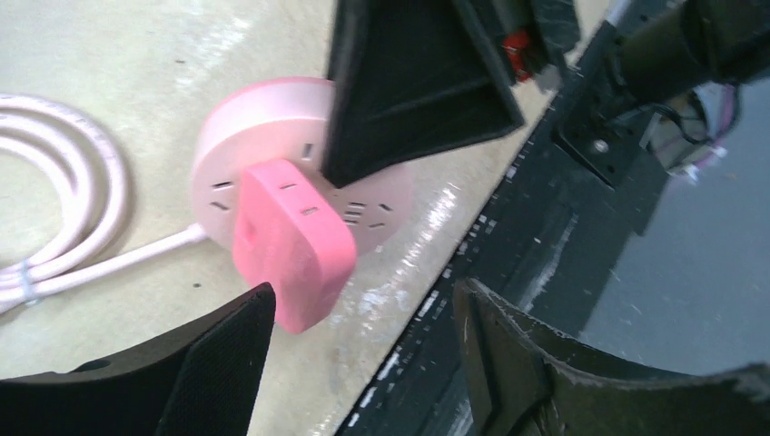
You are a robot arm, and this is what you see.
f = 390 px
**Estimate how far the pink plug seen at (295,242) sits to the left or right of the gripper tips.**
Left: 2.6 cm.

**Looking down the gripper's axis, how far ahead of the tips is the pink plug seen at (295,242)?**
0.5 cm.

